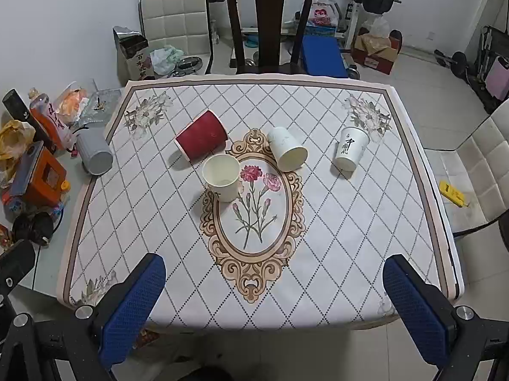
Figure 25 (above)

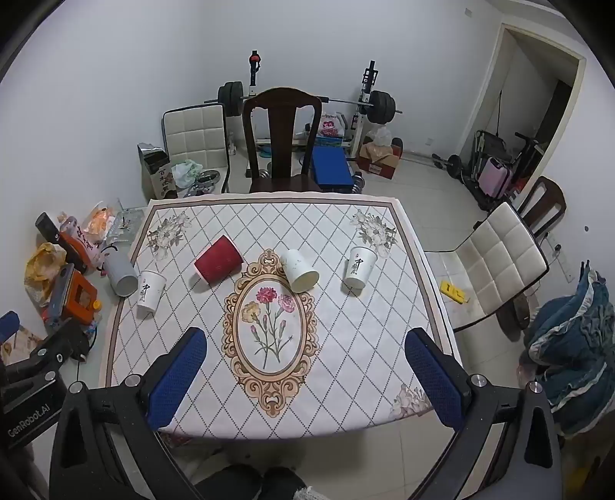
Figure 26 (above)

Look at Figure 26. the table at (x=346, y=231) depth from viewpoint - 70 centimeters
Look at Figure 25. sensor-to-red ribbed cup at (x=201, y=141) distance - 57 centimeters
